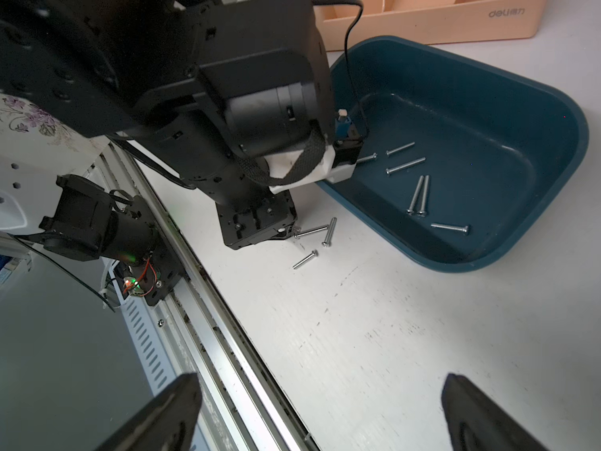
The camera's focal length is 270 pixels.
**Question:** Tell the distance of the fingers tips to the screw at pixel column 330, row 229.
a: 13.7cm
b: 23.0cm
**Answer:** b

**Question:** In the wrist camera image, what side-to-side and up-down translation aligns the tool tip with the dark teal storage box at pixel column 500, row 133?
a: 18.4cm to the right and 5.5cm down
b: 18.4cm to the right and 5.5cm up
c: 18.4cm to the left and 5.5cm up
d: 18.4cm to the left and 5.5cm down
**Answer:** b

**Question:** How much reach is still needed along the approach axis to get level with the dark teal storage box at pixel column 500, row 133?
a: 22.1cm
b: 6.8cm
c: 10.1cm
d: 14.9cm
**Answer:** a

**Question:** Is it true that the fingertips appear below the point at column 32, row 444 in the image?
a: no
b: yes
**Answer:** a

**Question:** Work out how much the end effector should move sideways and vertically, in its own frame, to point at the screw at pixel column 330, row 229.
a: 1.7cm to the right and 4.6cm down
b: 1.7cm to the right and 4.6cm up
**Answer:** a

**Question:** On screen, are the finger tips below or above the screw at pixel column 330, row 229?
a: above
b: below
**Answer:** b

